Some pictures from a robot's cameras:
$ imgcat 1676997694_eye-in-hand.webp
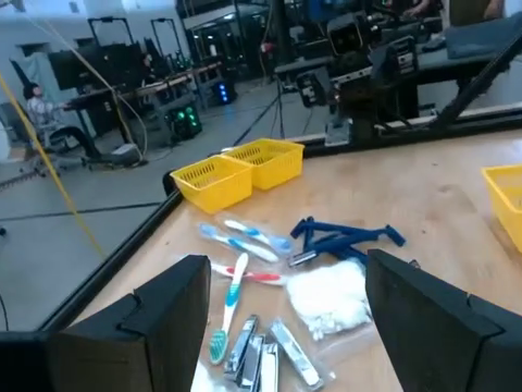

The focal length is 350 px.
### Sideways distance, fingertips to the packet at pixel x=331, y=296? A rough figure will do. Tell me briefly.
It comes to 63 mm right.

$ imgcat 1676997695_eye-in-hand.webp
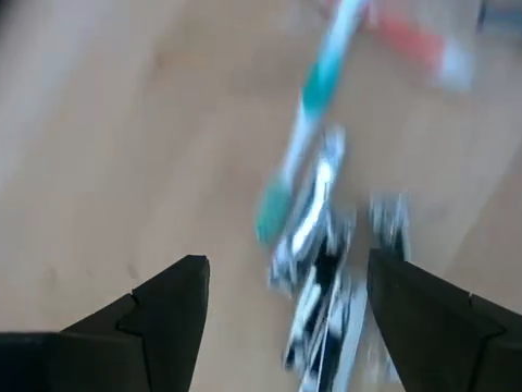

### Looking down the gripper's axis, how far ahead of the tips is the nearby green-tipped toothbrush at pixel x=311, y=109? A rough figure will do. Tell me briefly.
75 mm or so.

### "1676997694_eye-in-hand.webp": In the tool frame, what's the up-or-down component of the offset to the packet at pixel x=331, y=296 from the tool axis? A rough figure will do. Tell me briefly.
Jog 146 mm down.

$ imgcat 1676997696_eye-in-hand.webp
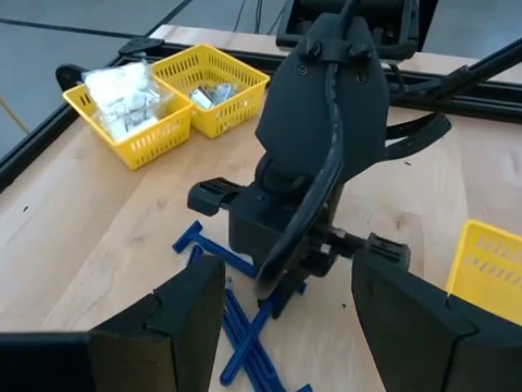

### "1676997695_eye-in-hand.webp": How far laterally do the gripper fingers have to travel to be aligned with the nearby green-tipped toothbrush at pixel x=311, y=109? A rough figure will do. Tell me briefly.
Maybe 17 mm right.

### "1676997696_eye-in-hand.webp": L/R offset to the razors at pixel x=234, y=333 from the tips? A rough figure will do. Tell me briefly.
Estimate: 27 mm left.

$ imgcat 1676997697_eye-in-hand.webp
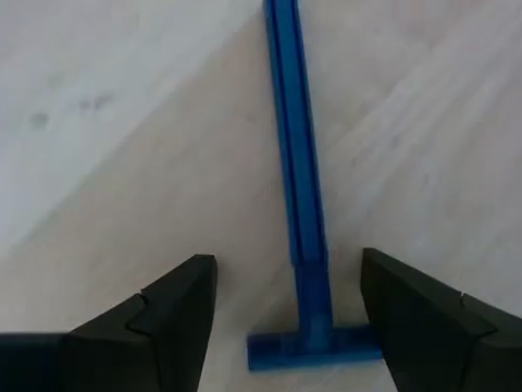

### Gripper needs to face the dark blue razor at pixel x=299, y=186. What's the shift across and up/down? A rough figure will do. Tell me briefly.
That's 3 mm right and 24 mm up.

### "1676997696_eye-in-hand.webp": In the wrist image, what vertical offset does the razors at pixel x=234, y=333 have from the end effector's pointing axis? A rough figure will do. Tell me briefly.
You need 153 mm down.

